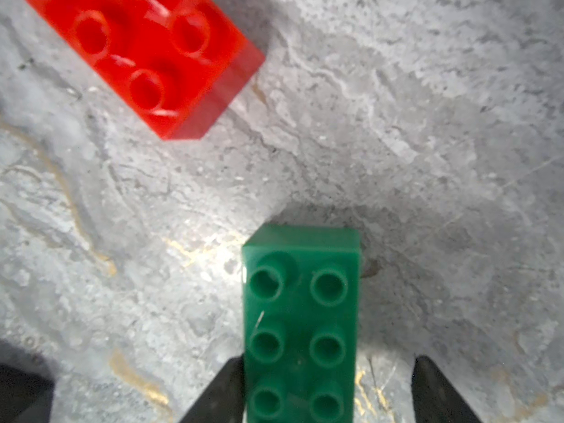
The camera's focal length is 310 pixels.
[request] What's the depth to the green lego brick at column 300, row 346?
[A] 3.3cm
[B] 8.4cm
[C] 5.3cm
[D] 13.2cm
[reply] B
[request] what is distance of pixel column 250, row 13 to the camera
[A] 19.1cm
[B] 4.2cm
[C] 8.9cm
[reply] C
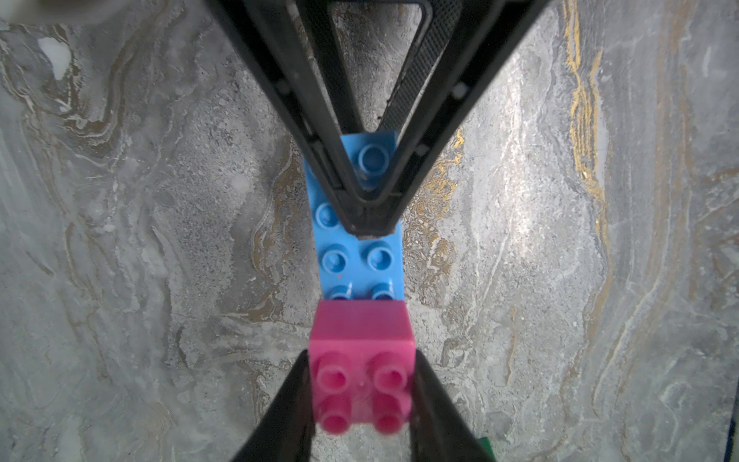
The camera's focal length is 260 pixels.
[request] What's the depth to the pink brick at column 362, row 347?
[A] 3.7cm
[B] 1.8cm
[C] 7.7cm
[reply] C
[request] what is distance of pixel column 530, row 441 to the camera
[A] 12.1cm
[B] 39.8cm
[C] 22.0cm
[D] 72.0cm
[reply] C
